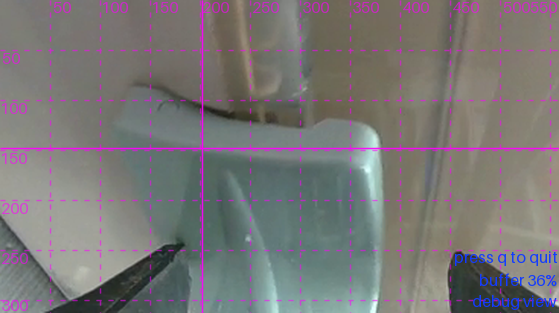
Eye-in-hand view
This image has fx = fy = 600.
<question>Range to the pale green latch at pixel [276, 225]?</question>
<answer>The camera is 0.126 m from the pale green latch at pixel [276, 225].</answer>
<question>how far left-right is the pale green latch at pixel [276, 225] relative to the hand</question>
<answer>Should be 0.009 m left.</answer>
